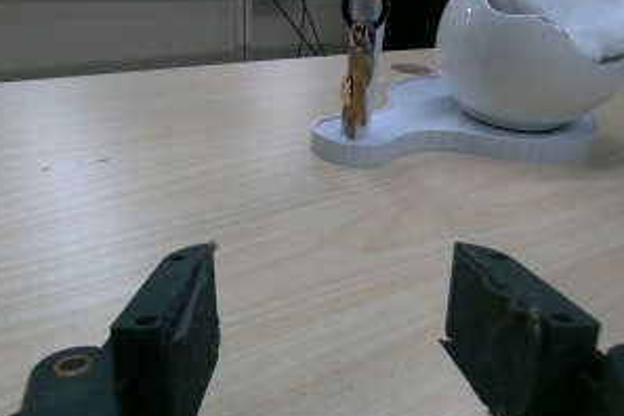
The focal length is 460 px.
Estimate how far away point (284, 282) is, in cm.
19.6
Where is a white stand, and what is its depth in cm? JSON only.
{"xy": [423, 122], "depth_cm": 33.2}
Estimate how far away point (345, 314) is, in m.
0.182
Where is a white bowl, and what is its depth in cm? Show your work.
Position in the image: (526, 82)
Edge pixels: (437, 37), (597, 106)
Apparent size = sqrt((597 - 437)^2 + (106 - 37)^2) = 174 px
Physical size: about 11.8 cm
Depth = focal length * physical size / apparent size = 460 * 11.8 / 174 = 31.2 cm
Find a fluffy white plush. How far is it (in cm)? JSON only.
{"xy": [614, 22], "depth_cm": 28.7}
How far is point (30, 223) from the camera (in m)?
0.219
